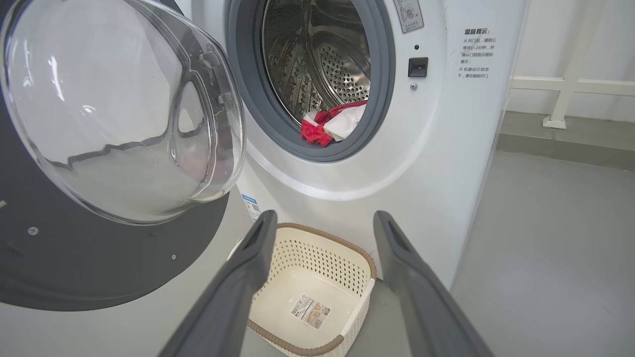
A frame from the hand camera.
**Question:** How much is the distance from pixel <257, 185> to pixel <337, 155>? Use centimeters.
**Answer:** Roughly 27.8 cm in a straight line.

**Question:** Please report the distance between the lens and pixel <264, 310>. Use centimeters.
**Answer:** The depth is 53.9 cm.

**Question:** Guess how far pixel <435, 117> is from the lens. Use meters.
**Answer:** Roughly 0.289 m from the viewpoint.

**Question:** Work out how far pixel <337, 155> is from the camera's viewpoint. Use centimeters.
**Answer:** About 43.5 cm from the camera.

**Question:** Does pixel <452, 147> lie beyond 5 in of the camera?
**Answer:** yes

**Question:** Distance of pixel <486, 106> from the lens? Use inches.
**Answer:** 9.8 in from the camera.

